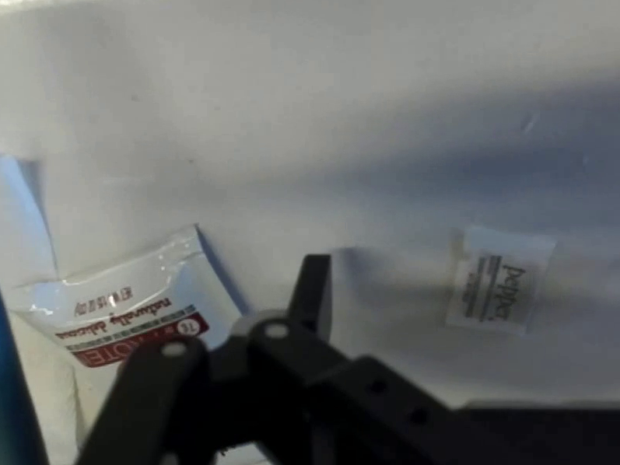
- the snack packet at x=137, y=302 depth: 7.2 inches.
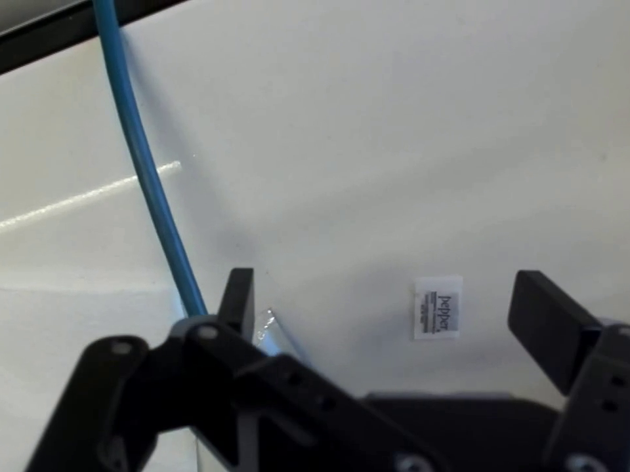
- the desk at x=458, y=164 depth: 9.3 inches.
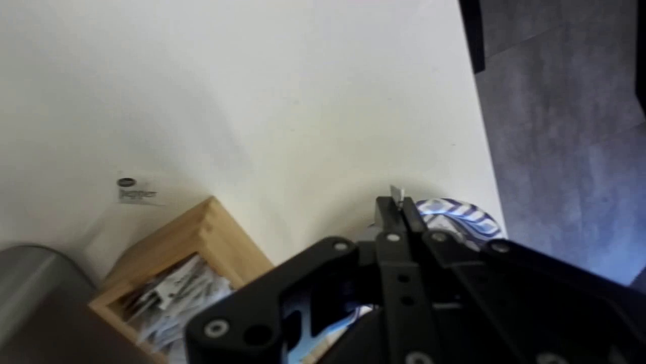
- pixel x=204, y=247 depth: 9.4 inches.
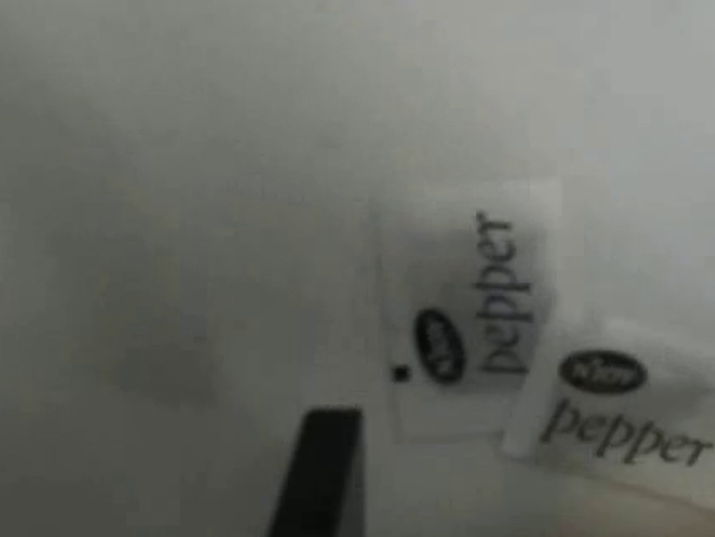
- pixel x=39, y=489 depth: 7.8 inches.
